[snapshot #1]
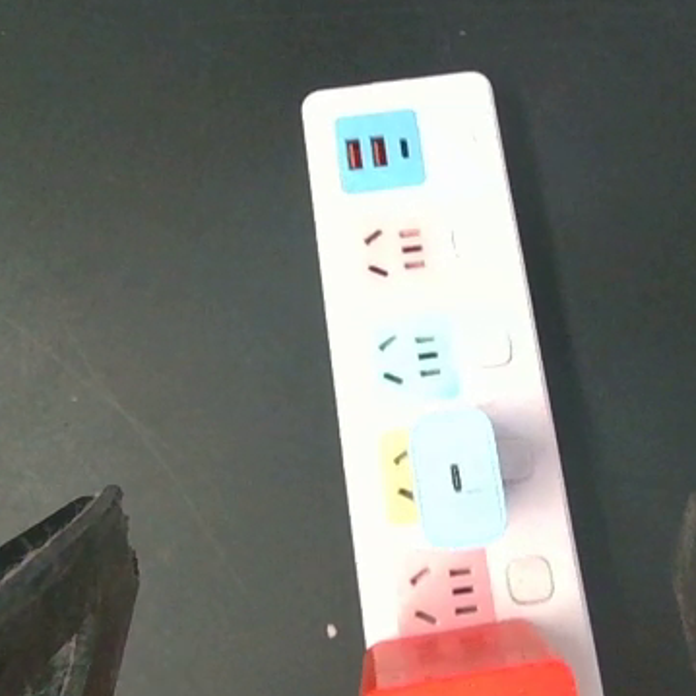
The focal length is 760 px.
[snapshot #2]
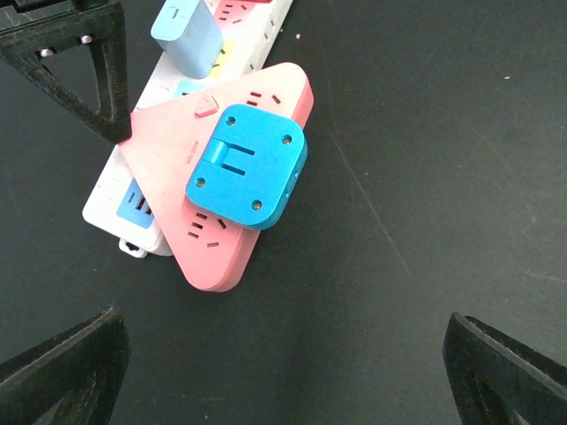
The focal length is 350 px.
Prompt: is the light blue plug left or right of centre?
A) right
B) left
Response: B

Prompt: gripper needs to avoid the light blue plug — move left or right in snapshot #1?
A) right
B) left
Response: B

